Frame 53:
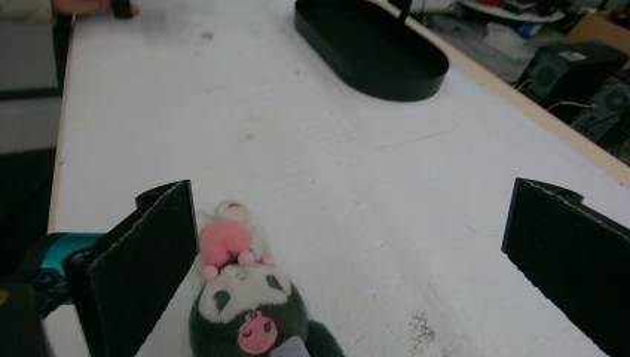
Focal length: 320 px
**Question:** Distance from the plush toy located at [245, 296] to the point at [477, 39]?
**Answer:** 2676 mm

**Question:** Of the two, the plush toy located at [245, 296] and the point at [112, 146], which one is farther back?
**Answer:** the point at [112, 146]

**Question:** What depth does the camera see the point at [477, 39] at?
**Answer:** 2304 mm

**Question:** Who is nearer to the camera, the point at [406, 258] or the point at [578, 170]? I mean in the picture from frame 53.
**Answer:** the point at [406, 258]

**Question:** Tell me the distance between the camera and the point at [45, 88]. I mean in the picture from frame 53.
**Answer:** 1316 mm

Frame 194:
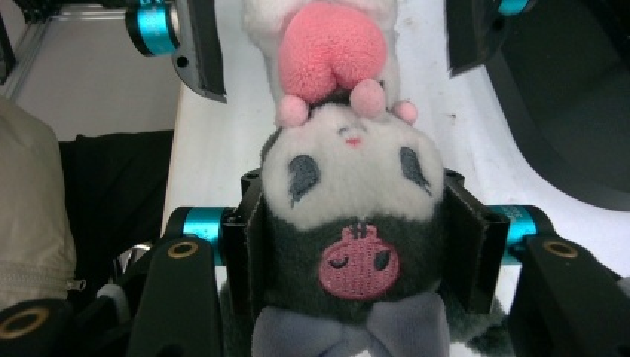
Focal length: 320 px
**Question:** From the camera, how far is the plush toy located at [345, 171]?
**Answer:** 64 mm

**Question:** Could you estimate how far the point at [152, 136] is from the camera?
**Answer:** 452 mm

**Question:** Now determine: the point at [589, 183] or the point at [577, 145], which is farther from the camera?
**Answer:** the point at [577, 145]

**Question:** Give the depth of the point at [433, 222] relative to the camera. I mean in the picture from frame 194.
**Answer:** 69 mm

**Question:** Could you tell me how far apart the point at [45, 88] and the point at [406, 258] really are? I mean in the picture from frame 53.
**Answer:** 1647 mm

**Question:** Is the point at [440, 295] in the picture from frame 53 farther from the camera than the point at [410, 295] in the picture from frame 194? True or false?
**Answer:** true

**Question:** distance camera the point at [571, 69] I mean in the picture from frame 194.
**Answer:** 315 mm

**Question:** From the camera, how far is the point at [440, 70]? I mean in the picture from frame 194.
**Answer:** 322 mm

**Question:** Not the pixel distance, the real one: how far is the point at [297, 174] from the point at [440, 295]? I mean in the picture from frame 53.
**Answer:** 151 mm

